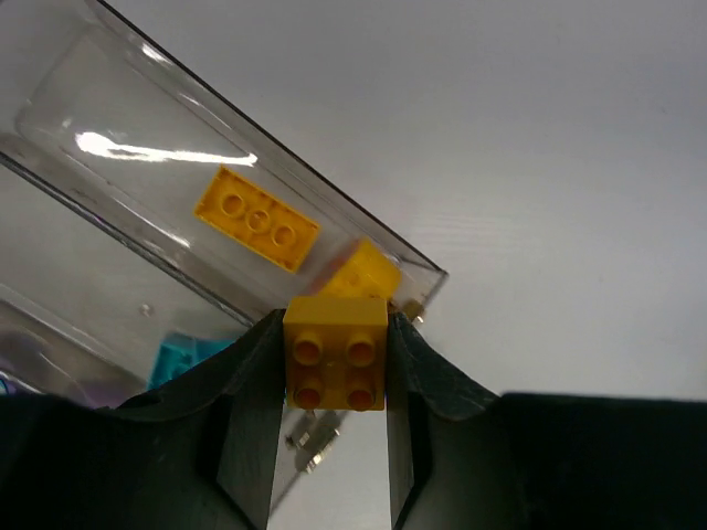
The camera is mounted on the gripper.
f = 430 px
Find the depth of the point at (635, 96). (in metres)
0.31
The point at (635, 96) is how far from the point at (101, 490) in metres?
0.38
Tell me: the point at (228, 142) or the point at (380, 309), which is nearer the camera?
point at (380, 309)
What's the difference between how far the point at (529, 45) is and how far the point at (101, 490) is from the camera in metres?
0.24
